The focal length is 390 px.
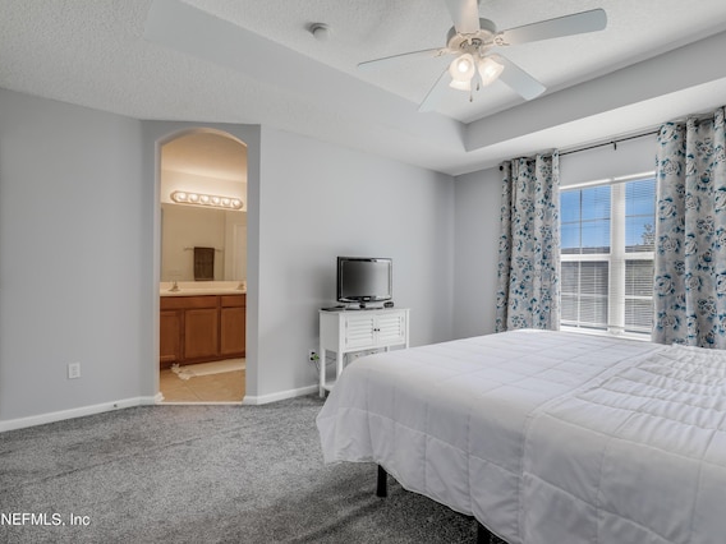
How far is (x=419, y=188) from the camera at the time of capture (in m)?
4.59

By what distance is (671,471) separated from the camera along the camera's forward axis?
918mm

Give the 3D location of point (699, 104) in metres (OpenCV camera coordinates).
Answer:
(2.39, -1.19, 2.80)

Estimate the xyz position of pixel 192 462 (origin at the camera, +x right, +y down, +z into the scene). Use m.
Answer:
(-0.98, 1.10, 2.24)

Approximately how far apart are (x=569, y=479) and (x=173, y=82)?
2963 mm

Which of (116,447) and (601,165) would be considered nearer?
(116,447)

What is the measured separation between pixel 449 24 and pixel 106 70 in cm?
213

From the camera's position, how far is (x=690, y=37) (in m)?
2.48

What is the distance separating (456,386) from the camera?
1484mm

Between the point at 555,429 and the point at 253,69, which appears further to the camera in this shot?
the point at 253,69

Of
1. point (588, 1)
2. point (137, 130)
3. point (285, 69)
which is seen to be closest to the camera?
point (588, 1)

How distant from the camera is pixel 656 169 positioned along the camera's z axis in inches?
128

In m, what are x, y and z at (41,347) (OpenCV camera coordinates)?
(-2.31, 0.55, 2.78)

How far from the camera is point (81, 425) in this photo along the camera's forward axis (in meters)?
2.74

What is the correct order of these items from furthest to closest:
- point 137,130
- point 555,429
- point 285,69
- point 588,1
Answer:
point 137,130
point 285,69
point 588,1
point 555,429

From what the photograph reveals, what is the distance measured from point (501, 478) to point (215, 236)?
494cm

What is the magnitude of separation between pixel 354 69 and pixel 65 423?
10.9 feet

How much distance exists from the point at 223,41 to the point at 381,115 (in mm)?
1341

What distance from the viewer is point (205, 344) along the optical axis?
15.1 ft

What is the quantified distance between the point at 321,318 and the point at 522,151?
2.58 meters

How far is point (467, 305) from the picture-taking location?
481cm

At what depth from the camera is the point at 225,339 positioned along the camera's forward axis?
4.76 m

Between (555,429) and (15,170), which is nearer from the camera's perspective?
(555,429)
